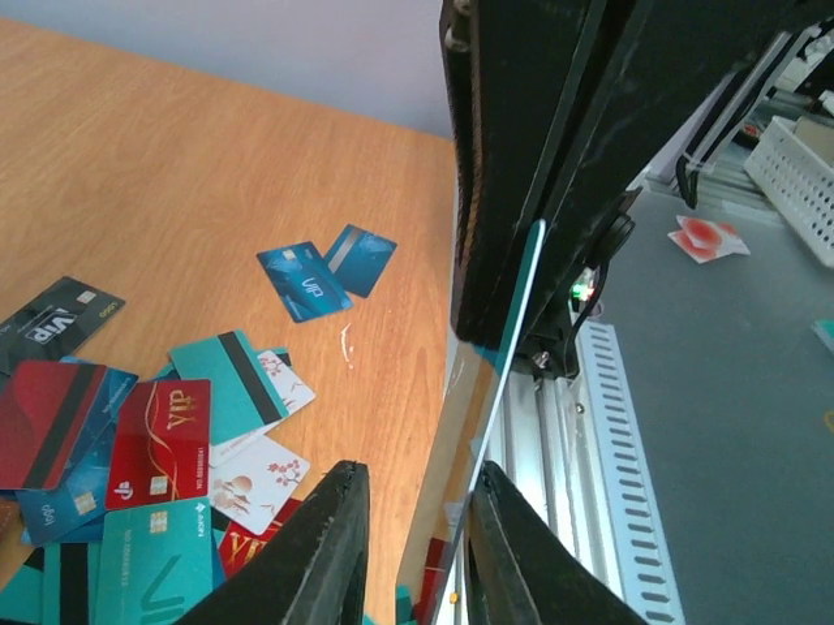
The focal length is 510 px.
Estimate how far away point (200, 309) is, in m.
0.393
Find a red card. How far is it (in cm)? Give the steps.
Location: (160, 449)
Edge pixels: (115, 444), (208, 446)
Apparent size = √((208 − 115)² + (446 − 444)²) = 93 px
True size ≈ 5.3 cm
Depth = focal length × true size / apparent size = 510 × 5.3 / 93 = 29.1 cm
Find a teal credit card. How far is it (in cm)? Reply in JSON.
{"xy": [158, 572], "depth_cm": 26.6}
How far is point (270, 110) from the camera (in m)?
0.607
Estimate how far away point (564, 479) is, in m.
0.370
